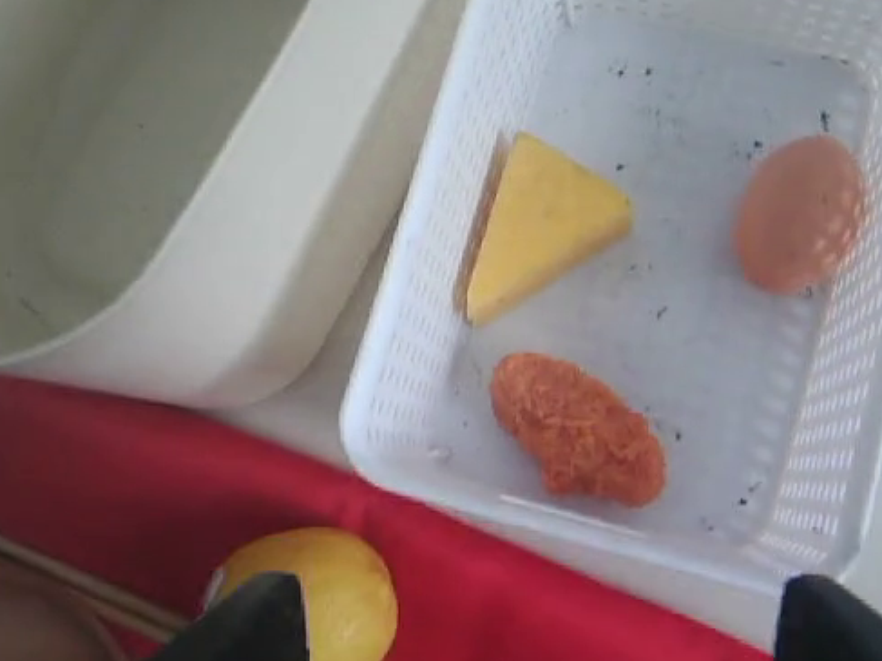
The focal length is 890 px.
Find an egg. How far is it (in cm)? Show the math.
Position in the image: (801, 209)
Edge pixels: (764, 289), (837, 141)
Span in pixels = √((837 - 764)² + (289 - 141)²) = 165 px
True span ≈ 5.5 cm
Depth = focal length · true span / span in pixels = 890 · 5.5 / 165 = 29.7 cm
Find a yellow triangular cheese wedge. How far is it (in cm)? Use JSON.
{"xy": [555, 212], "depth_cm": 31.1}
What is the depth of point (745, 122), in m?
0.34
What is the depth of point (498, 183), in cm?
32.6
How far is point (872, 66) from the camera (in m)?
0.33
